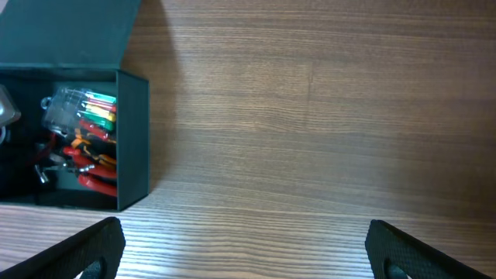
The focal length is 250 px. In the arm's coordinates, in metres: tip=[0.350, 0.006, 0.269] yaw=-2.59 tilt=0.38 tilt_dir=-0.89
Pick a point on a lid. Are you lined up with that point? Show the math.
Lid: pixel (60, 33)
Where the gripper would land: (256, 152)
Offset right in the picture ≈ -0.259 m
Offset up in the picture ≈ 0.158 m
Picture right, in the arm's axes = (cos(yaw), sin(yaw)) = (cos(-2.59), sin(-2.59)) = (-0.852, -0.524)
Picture up, in the arm's axes = (-sin(yaw), cos(yaw)) = (0.524, -0.852)
Move = offset right * picture right + offset up * picture up = -0.259 * (-0.852, -0.524) + 0.158 * (0.524, -0.852) = (0.303, 0.001) m
New position = tip + move = (0.350, 0.006) + (0.303, 0.001) = (0.653, 0.007) m
Distance to move = sqrt(0.303^2 + 0.001^2) = 0.303 m
Lined up (within 0.02 m)? 0.303 >= 0.02, so no
